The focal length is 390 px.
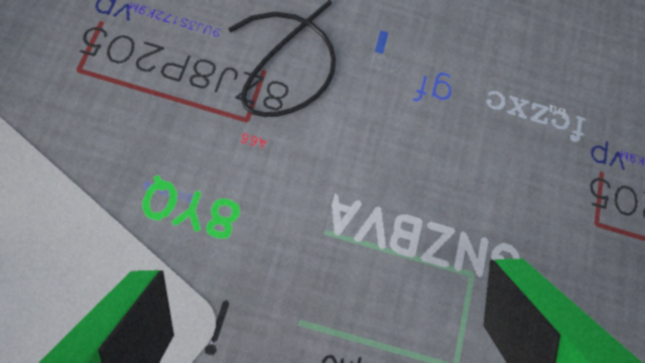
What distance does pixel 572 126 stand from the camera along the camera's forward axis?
25.8 cm

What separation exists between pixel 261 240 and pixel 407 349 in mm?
102

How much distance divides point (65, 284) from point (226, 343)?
0.09 metres

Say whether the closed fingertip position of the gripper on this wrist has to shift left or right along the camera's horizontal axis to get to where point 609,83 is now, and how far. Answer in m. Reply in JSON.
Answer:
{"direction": "right", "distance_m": 0.197}

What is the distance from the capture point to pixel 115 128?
23.0cm

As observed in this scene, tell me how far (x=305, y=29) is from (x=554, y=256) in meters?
0.21

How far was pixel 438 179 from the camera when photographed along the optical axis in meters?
0.24

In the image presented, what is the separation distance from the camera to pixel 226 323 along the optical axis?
212mm

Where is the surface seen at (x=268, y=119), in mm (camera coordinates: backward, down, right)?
(-240, -38, -33)

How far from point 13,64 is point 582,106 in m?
0.36

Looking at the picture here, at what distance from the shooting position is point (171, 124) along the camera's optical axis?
234 millimetres

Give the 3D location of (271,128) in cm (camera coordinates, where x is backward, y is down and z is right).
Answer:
(-23.9, -3.3, -3.1)

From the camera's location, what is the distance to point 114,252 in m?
0.21

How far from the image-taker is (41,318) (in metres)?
0.20

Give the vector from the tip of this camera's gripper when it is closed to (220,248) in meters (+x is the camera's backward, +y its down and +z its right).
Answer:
(-0.099, 0.002, -0.060)

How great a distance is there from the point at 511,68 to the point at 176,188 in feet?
0.76

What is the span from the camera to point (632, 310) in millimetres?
233

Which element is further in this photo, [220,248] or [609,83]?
[609,83]

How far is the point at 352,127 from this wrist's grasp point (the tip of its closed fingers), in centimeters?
14.3

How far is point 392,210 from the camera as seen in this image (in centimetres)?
23.4

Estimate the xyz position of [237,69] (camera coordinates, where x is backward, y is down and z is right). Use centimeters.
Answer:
(-24.6, -7.1, -5.4)

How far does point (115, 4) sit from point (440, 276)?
0.868 feet

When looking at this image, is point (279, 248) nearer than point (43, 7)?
Yes

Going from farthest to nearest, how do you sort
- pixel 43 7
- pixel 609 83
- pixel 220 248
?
pixel 609 83, pixel 43 7, pixel 220 248

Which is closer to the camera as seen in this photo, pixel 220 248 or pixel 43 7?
pixel 220 248

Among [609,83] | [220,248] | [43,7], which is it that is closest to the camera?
[220,248]
